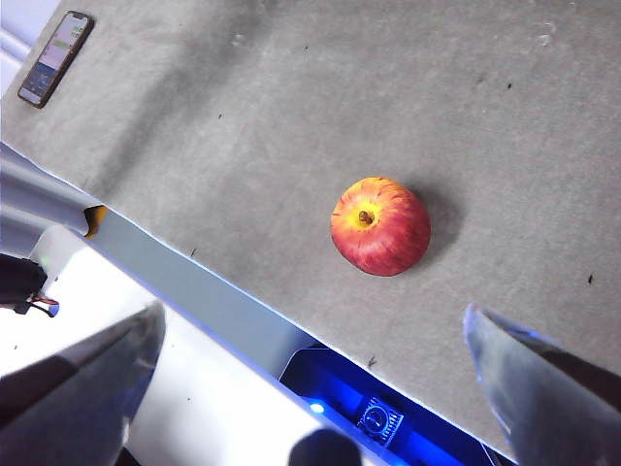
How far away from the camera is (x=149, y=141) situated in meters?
0.54

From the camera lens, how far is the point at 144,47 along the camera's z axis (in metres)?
0.60

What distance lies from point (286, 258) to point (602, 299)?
24.3 centimetres

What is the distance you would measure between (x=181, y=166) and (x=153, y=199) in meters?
0.05

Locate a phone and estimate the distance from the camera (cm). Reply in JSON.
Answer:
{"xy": [57, 46], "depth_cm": 68.4}

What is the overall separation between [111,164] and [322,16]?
314 mm

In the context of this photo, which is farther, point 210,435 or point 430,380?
point 210,435

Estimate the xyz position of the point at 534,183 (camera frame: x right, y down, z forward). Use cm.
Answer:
(16.0, -3.6, 32.6)

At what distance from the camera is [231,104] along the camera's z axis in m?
0.49

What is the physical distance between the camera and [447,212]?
0.35m

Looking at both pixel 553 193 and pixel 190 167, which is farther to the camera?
pixel 190 167

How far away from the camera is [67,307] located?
50.3 centimetres

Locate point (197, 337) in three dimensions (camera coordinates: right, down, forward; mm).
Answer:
(-114, 100, 414)

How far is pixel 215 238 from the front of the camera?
17.44 inches

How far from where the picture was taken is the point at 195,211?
1.530 feet

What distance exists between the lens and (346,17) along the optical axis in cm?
45.6

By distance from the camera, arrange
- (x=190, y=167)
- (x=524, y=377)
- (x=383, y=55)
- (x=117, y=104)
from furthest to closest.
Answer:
1. (x=117, y=104)
2. (x=190, y=167)
3. (x=383, y=55)
4. (x=524, y=377)

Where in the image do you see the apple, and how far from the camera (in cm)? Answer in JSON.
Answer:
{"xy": [380, 226], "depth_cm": 29.8}

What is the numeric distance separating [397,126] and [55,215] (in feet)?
5.02
